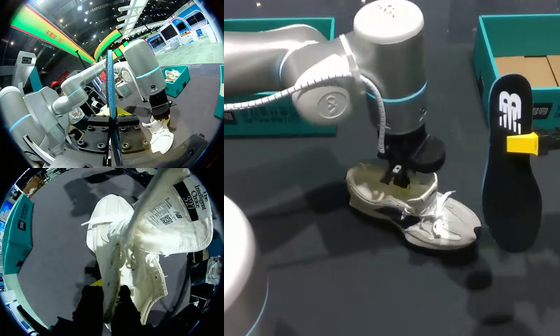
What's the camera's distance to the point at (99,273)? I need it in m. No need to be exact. 0.20 m
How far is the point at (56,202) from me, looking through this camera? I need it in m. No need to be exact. 0.21 m
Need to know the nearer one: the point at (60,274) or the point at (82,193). the point at (60,274)
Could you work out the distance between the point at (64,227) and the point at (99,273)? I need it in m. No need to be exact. 0.19 m
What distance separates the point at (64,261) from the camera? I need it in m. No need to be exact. 0.19 m
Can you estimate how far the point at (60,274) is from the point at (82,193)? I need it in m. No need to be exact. 0.32 m
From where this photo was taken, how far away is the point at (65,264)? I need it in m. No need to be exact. 0.19 m
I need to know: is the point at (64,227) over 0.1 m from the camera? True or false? true
